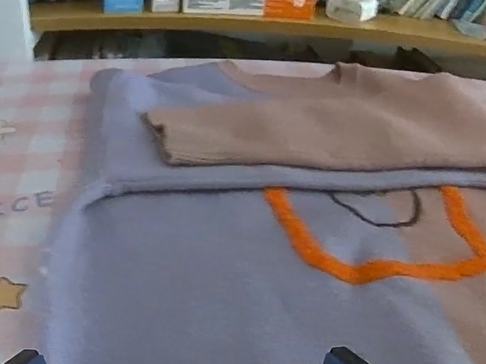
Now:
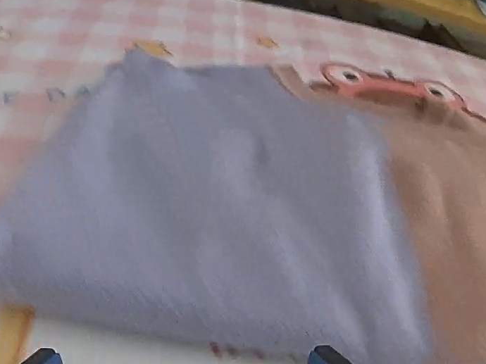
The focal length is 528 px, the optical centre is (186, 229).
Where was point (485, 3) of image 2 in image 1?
[460, 21]
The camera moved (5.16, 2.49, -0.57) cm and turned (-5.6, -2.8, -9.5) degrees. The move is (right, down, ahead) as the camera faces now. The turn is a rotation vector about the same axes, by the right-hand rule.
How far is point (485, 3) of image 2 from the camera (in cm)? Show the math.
Same point in image 1: (460, 21)
Lens distortion: too large to triangulate
Estimated depth: about 55.4 cm
